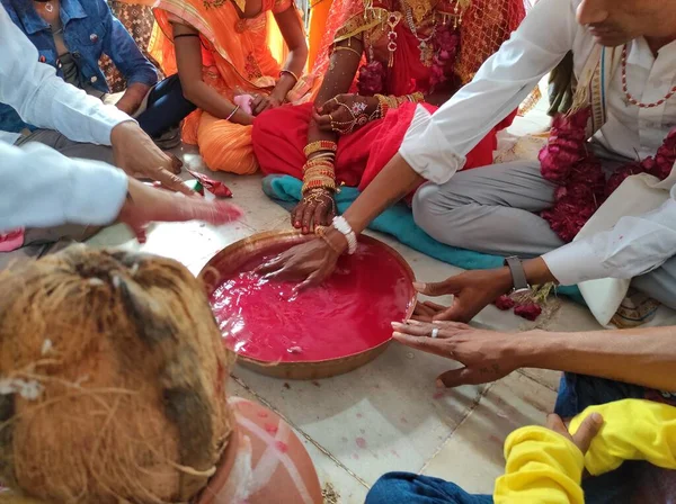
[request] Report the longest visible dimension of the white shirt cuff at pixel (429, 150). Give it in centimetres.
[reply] 15.0 cm
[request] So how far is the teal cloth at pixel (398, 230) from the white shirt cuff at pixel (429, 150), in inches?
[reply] 12.7 in
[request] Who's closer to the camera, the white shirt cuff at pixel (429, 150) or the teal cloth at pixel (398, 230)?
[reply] the white shirt cuff
